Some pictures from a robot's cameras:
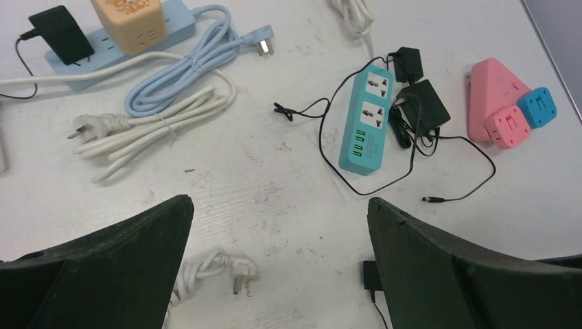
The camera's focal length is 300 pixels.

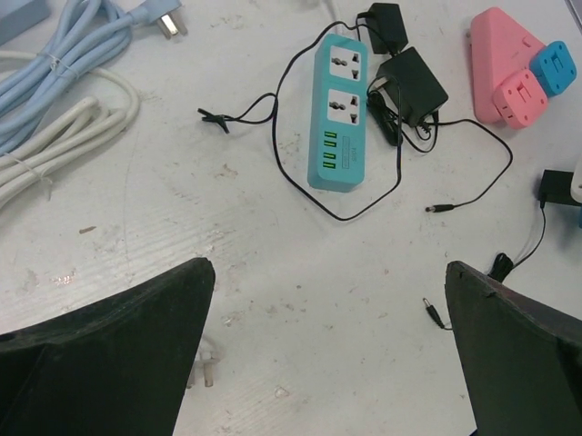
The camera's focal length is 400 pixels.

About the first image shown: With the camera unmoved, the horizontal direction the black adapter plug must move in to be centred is left.
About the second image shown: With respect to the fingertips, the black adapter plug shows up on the right side of the frame.
